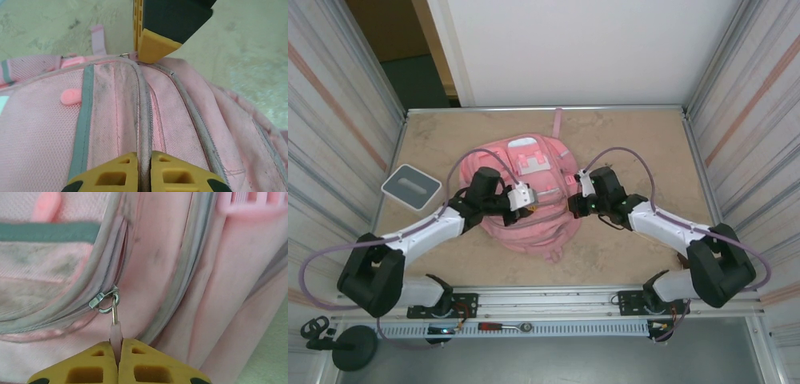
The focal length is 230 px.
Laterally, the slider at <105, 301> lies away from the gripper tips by 0.7 cm to the left.
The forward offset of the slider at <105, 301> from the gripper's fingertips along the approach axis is 1.4 cm.
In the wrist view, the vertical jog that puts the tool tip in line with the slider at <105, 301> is 1.6 cm up.
